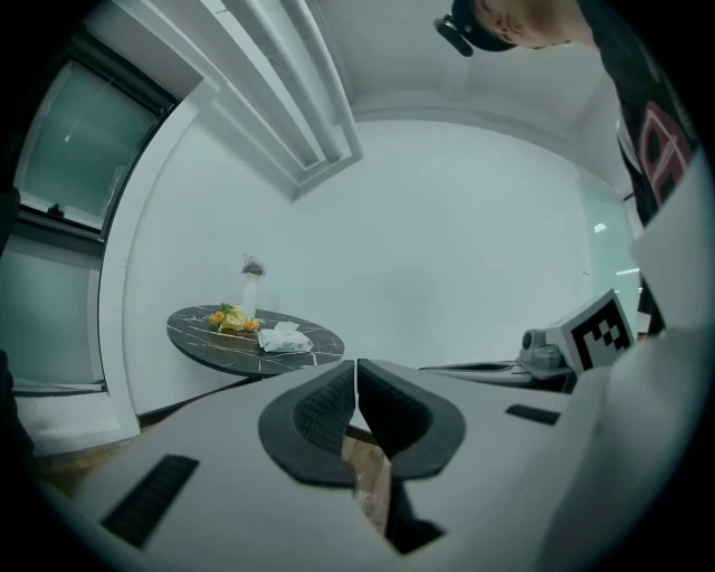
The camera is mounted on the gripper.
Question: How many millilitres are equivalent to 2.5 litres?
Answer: A volume of 2.5 litres is equivalent to 2,500 millilitres.

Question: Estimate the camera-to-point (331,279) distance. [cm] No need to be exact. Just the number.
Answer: 108

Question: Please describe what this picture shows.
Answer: A wide-angle view past a gripper's dark fingers shows a pale-walled room with a round table holding several items, while a person wearing a dark cap is partly visible at the upper right.

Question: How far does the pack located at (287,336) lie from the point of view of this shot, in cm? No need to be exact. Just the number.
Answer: 56

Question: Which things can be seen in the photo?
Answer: In view are a gripper, a round dark table, a white vase, flowers, a white pack, a black-and-white square marker, windows and part of a person.

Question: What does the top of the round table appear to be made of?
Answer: Dark marble or marble-patterned material

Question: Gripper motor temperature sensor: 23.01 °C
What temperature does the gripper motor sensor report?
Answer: The gripper motor temperature sensor reports 23.01 °C.

